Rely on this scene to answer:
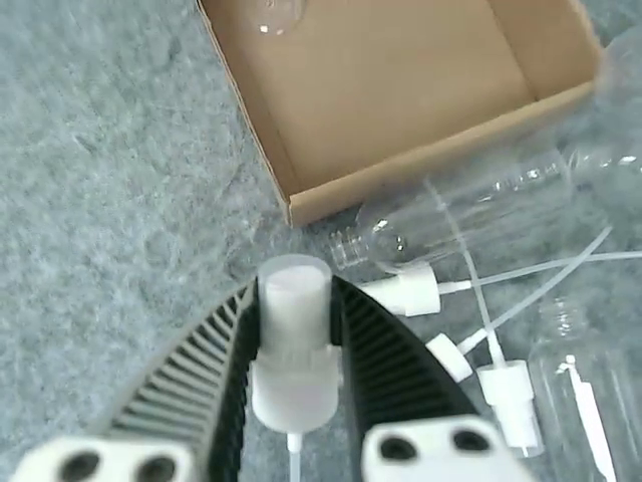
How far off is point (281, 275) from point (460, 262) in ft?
0.437

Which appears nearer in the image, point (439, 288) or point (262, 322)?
point (262, 322)

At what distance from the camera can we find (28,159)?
230 millimetres

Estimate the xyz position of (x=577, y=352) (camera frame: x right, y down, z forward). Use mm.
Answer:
(125, 52, 221)

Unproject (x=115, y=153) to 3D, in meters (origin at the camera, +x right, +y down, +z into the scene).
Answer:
(-0.103, -0.047, 0.230)

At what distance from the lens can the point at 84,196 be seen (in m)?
0.228

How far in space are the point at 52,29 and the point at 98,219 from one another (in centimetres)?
10.4

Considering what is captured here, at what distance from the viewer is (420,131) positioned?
0.797 ft

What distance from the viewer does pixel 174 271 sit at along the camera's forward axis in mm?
224

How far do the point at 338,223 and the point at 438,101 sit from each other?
0.087 meters

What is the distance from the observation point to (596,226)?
0.229m

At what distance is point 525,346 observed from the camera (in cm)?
22.2

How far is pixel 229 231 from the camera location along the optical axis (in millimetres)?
225

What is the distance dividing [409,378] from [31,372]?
20.7 cm

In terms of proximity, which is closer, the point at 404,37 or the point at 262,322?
the point at 262,322

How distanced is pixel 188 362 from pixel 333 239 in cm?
13.4

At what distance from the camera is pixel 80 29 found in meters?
0.238

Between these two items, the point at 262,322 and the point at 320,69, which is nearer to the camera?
the point at 262,322

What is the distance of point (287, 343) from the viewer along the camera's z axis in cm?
12.5

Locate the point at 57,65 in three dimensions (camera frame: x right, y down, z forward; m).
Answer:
(-0.135, -0.093, 0.234)

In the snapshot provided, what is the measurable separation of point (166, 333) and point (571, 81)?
23.4 centimetres
